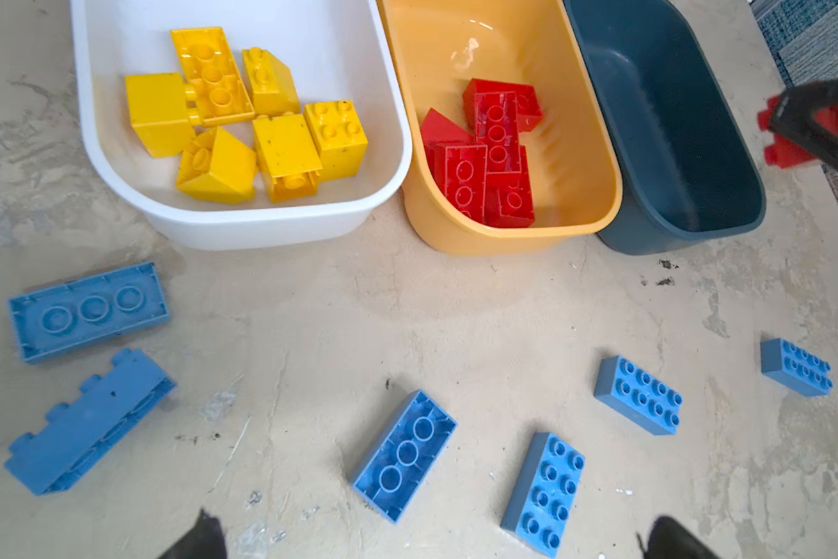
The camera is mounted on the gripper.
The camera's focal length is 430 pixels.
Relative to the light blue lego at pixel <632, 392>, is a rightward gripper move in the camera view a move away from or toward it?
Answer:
toward
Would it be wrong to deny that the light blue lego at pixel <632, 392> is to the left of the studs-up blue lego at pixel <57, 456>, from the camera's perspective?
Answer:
no
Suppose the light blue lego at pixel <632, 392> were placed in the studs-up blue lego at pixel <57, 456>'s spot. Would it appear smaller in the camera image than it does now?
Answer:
no
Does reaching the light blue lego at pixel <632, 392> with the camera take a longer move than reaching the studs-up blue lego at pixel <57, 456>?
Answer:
yes
